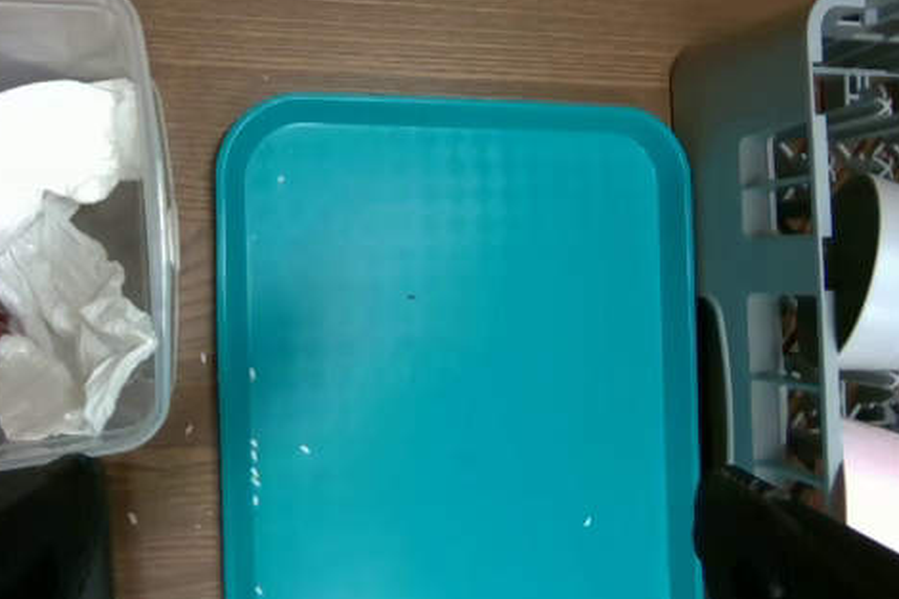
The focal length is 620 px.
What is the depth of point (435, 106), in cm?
37.6
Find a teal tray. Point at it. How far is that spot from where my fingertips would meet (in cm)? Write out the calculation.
Where the fingertips would meet: pixel (395, 490), depth: about 9.5 cm
Teal tray: pixel (458, 389), depth: about 38.4 cm
Forward = object depth - fingertip depth = 38.4 - 9.5 = 28.9 cm
Right of the fingertips: about 3.6 cm
Down from the fingertips: about 4.0 cm
Total distance = sqrt(forward^2 + right^2 + down^2) = sqrt(28.9^2 + 3.6^2 + 4.0^2) = 29.4 cm
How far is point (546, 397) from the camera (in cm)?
39.9
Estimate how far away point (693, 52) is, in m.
0.42
